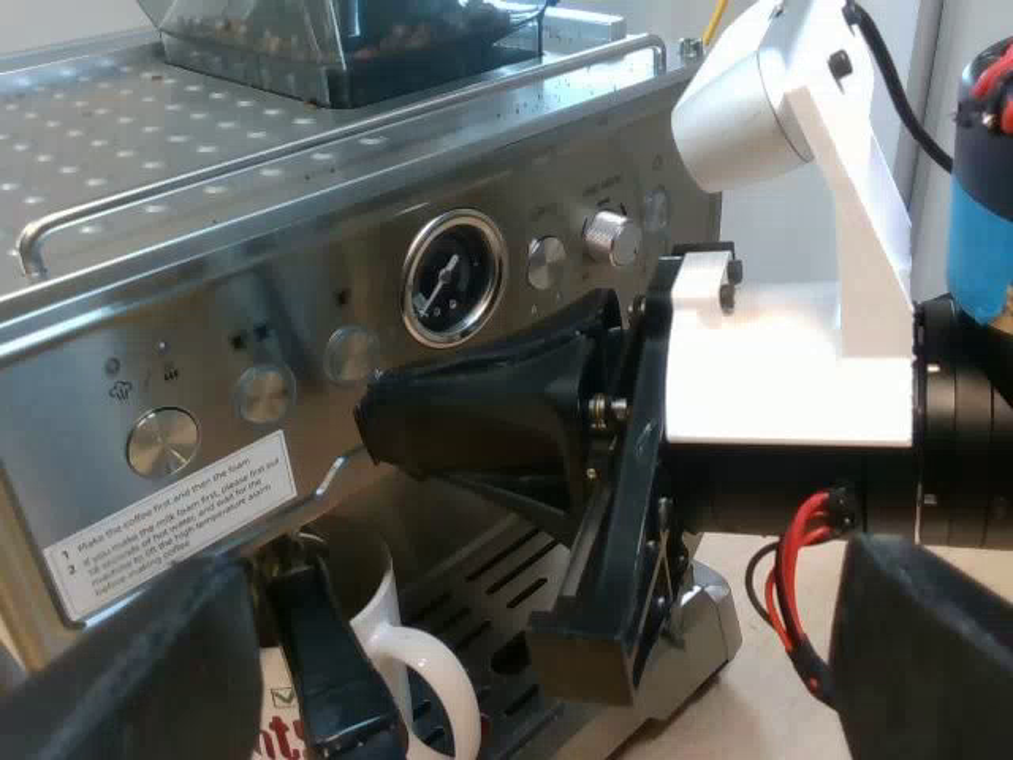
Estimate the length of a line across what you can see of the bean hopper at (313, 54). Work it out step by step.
True span ~ 15.5 cm
Edge pixels: (166, 54), (538, 54)
Span in pixels = 538 - 166 = 372 px
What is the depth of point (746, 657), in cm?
53.2
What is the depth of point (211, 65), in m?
0.380
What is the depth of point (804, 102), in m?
0.184
